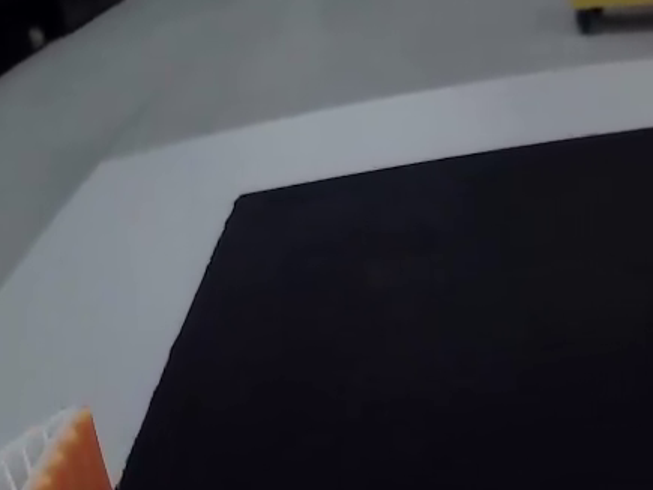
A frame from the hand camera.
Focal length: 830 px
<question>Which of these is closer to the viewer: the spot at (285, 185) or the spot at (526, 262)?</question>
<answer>The spot at (526, 262)</answer>
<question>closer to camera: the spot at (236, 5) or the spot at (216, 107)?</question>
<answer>The spot at (216, 107)</answer>
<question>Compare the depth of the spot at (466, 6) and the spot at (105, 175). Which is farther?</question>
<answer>The spot at (466, 6)</answer>
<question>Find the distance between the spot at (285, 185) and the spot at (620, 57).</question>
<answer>Approximately 279 centimeters</answer>
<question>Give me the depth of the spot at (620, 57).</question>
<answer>Approximately 316 centimeters</answer>
